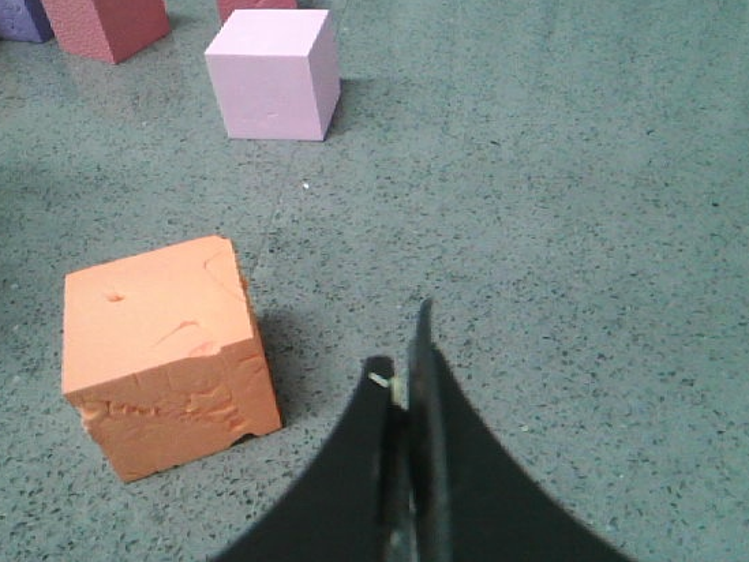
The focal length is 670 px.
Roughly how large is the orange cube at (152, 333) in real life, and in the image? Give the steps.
Physical span ≈ 8.3 cm
Opposite edges: (131, 256), (188, 461)
Span in pixels = sqrt((188 - 131)^2 + (461 - 256)^2) = 213 px
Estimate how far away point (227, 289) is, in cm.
25.2
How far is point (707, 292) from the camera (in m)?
0.32
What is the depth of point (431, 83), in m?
0.47
